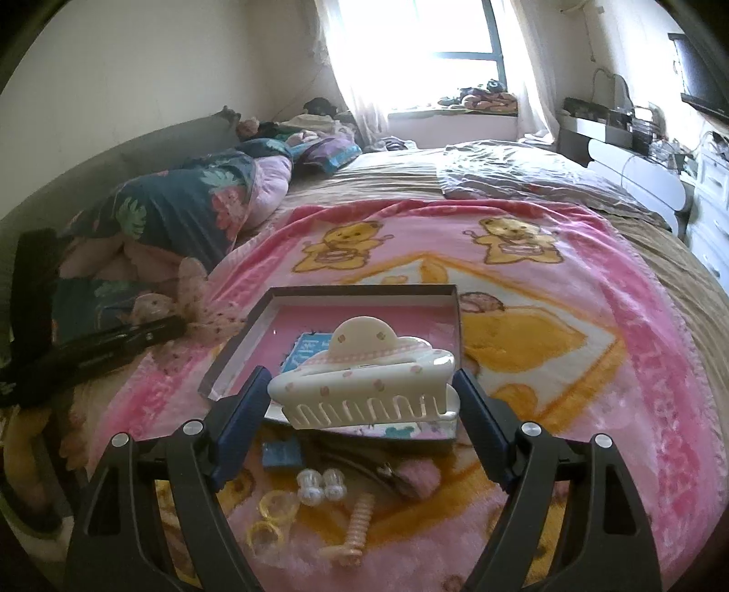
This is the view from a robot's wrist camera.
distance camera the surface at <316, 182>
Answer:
47.6 in.
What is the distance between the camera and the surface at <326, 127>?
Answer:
79.2 in.
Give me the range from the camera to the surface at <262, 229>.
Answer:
33.4 in.
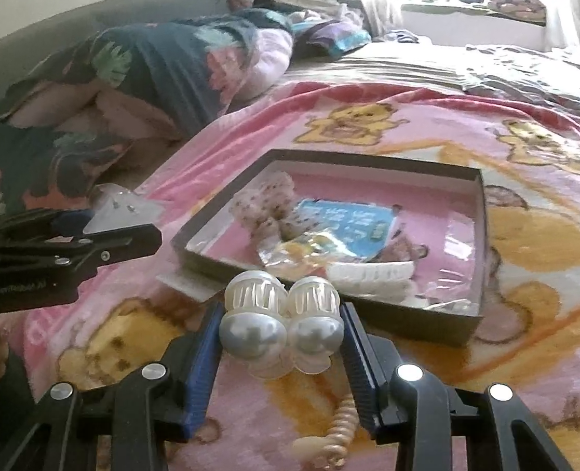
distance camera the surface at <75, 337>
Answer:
11.2 in.
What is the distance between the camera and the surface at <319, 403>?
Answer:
8.0 in.
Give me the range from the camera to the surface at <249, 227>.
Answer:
13.6 in.
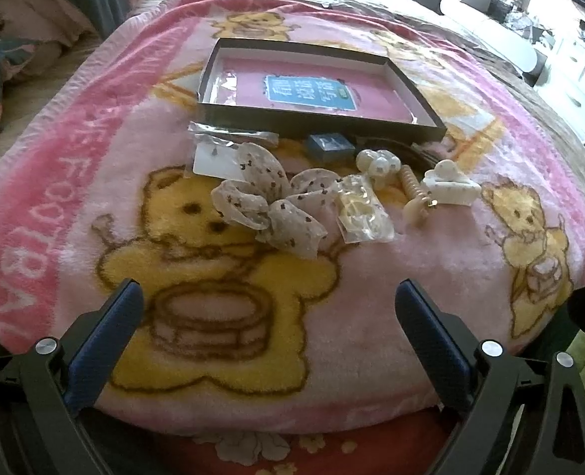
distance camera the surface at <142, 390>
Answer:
7.4 in.
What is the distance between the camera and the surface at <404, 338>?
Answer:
9.3 in.
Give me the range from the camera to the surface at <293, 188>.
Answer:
10.2 in.
